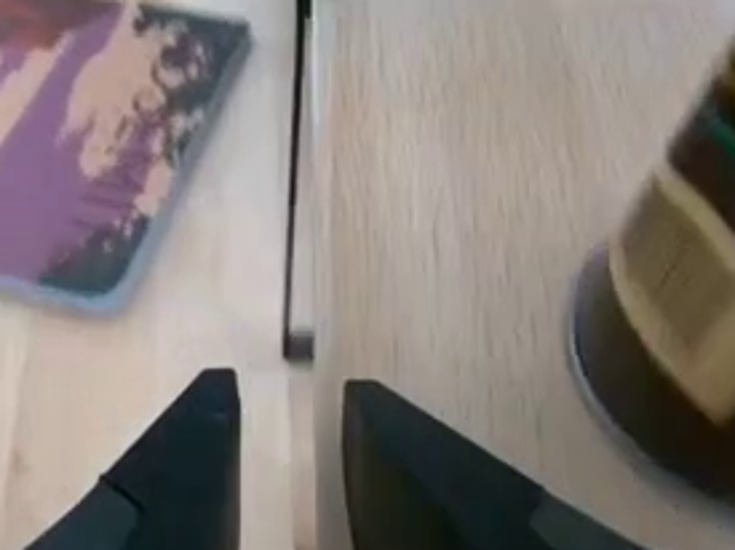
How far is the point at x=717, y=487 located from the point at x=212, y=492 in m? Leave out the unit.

0.066

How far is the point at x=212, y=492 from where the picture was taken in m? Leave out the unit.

0.072

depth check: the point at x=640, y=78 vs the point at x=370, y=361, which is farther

point at x=640, y=78

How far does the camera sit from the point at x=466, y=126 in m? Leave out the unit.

0.147

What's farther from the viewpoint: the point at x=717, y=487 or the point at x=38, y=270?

point at x=38, y=270

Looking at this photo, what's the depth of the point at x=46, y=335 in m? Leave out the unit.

0.281

